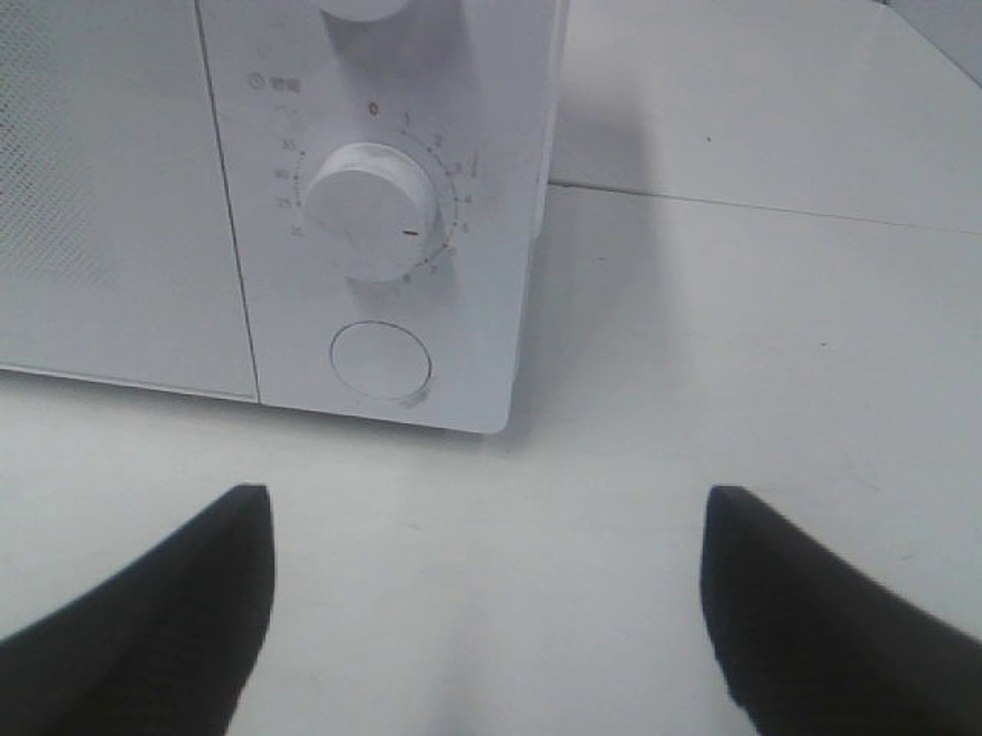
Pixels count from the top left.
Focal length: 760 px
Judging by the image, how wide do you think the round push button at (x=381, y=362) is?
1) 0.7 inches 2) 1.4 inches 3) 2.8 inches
2) 1.4 inches
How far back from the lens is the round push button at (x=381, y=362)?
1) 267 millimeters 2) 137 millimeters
1) 267 millimeters
